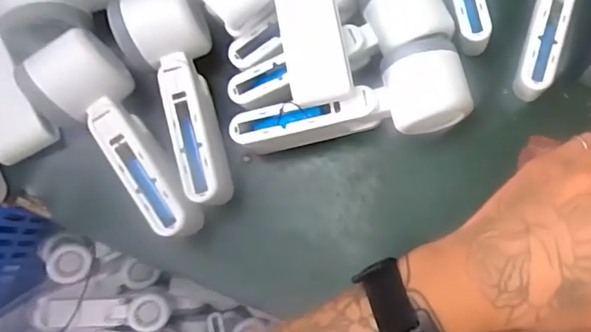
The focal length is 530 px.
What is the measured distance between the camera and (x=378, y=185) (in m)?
0.39

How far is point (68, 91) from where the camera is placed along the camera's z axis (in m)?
0.40

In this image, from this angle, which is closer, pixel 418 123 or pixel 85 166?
pixel 418 123

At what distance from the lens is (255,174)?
407 mm

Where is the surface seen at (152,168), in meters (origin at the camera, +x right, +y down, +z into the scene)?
(-0.090, 0.000, 0.383)

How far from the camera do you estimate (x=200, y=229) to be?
393 mm

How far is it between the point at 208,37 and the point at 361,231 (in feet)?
0.61

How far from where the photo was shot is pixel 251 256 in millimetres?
389

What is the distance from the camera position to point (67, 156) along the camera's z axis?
0.45 meters

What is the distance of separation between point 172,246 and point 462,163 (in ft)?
0.71

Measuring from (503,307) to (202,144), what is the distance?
0.729 ft

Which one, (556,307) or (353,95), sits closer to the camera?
(556,307)

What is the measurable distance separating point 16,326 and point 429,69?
30.10 inches

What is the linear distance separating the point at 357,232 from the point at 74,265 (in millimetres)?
588

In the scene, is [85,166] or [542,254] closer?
[542,254]

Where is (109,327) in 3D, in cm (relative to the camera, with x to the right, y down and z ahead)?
(-24.0, 21.7, 81.7)

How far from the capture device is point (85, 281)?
0.84 meters

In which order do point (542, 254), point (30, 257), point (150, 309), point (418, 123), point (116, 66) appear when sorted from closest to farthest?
point (542, 254)
point (418, 123)
point (116, 66)
point (150, 309)
point (30, 257)

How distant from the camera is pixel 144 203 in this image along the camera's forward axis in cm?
37.7

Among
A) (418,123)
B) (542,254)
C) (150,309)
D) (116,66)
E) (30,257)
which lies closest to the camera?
(542,254)

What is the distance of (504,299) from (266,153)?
0.21 meters

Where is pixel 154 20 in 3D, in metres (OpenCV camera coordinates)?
(-0.099, -0.108, 0.412)

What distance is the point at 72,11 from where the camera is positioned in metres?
0.42
